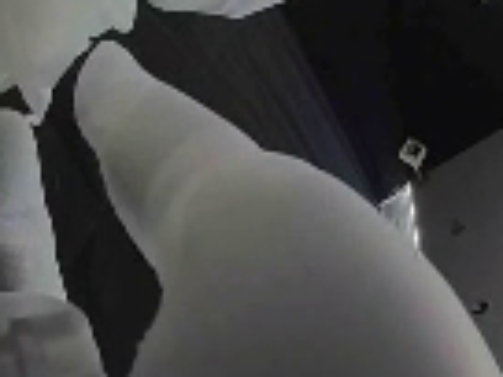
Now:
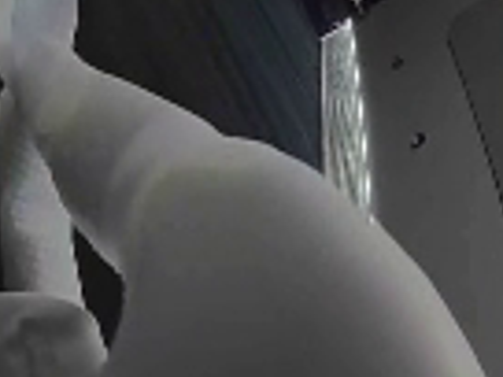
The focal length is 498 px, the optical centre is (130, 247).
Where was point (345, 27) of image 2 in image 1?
[404, 193]
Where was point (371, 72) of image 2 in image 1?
[430, 238]
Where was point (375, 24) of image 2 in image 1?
[434, 189]
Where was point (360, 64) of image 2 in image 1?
[419, 230]
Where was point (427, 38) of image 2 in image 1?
[488, 205]
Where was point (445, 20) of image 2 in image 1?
out of view
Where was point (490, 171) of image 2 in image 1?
out of view
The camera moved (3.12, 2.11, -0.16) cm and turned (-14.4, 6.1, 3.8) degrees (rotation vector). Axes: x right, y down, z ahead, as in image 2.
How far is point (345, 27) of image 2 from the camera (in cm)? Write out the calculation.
Same point in image 1: (404, 193)
Lens distortion: too large to triangulate
Depth ≈ 264.1 cm
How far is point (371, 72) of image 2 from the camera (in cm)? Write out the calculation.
Same point in image 1: (430, 238)
Lens distortion: too large to triangulate
Depth ≈ 229.9 cm
